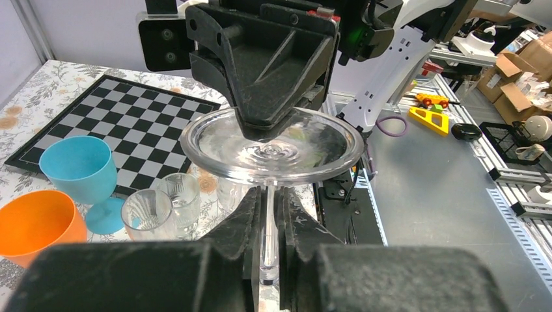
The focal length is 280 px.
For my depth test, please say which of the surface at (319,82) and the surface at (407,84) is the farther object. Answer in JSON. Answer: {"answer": "surface at (407,84)"}
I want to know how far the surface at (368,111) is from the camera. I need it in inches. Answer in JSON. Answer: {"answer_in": 21.3}
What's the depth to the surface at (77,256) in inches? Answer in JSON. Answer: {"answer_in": 1.3}
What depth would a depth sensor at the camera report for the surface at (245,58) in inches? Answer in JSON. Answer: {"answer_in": 6.3}
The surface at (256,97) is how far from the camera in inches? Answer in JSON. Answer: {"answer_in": 5.2}
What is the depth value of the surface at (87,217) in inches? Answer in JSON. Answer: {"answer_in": 19.4}
